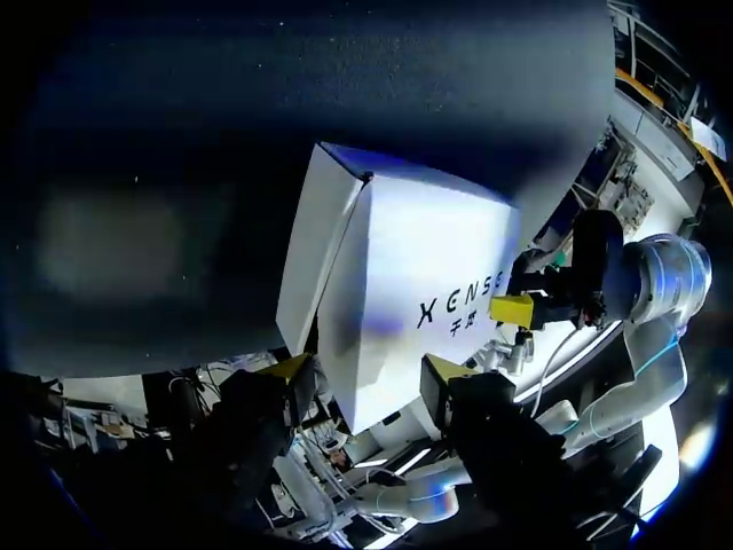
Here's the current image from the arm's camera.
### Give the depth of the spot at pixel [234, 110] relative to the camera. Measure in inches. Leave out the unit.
2.7

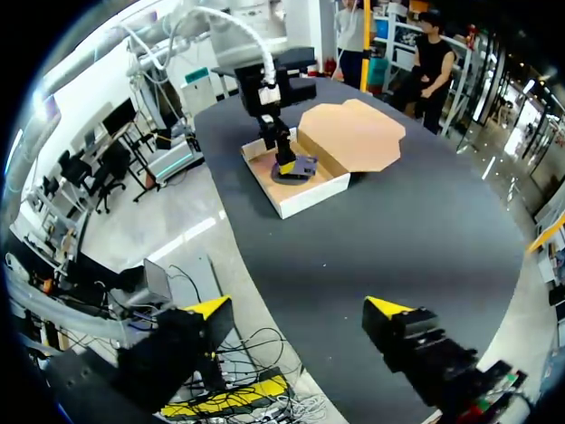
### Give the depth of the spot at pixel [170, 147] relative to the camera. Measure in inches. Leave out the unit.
58.5

